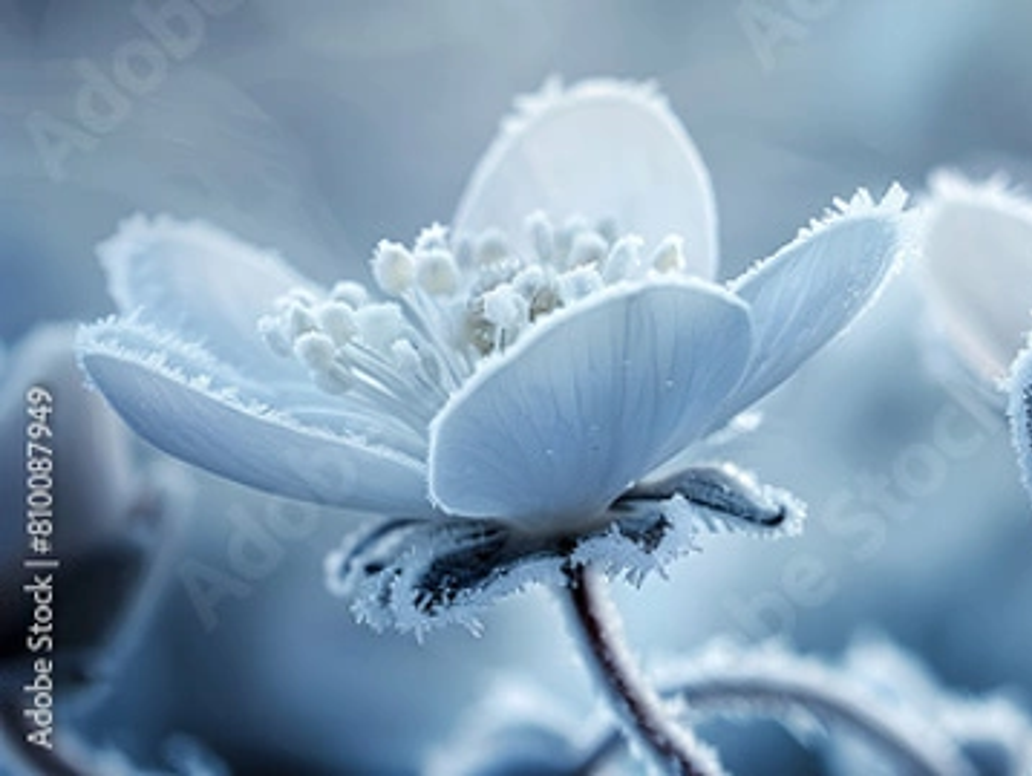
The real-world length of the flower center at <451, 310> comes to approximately 2.3 centimetres.
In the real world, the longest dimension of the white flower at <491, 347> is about 4.2 centimetres.
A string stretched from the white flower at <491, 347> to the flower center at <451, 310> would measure 0.3 centimetres.
